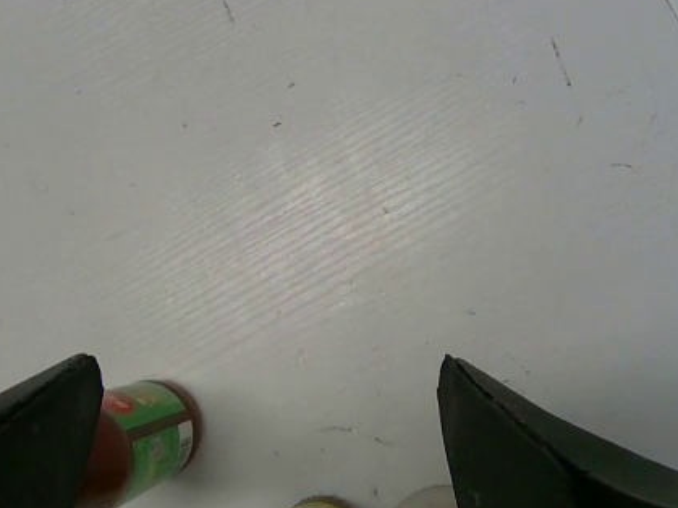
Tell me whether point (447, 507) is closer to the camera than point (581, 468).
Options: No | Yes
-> No
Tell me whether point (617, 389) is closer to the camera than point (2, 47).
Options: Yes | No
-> Yes
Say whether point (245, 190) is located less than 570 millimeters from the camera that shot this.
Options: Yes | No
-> Yes
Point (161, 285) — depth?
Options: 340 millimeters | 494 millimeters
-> 340 millimeters
